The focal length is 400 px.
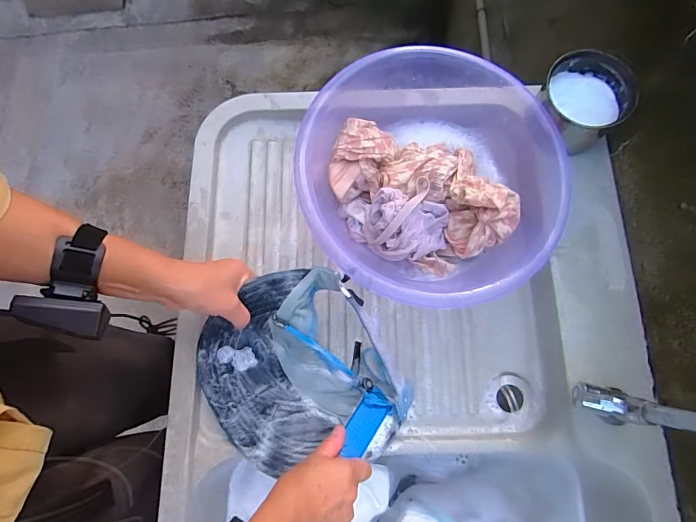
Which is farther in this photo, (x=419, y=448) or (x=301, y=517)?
(x=419, y=448)

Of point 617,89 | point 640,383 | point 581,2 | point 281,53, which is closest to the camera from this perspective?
point 640,383

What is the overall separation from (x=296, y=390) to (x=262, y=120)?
0.377 m

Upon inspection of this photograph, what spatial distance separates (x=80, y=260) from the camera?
344 mm

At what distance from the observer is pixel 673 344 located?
44.3 centimetres

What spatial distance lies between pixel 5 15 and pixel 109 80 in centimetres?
51.3

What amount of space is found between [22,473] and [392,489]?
43.4 centimetres

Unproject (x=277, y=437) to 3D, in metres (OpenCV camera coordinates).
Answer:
(-0.084, 0.209, 0.475)

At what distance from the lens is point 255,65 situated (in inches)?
57.05

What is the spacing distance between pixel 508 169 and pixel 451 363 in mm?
276

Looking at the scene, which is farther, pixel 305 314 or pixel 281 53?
pixel 281 53

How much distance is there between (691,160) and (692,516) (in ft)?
1.230

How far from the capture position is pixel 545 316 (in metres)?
0.534

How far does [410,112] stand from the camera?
0.573m

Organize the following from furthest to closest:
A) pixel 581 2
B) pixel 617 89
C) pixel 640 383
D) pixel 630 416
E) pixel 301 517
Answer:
pixel 581 2 → pixel 617 89 → pixel 640 383 → pixel 630 416 → pixel 301 517

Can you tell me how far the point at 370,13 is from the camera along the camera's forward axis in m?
1.565

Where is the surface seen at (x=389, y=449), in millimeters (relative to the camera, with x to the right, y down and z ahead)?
(50, 225, 477)

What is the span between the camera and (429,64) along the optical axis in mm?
512

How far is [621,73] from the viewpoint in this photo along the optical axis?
488mm

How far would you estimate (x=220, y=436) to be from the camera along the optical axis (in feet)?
1.577

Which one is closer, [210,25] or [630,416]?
[630,416]

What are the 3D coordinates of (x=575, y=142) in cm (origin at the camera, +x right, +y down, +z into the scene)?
(29.8, -15.6, 52.6)

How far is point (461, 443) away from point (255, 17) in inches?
62.77
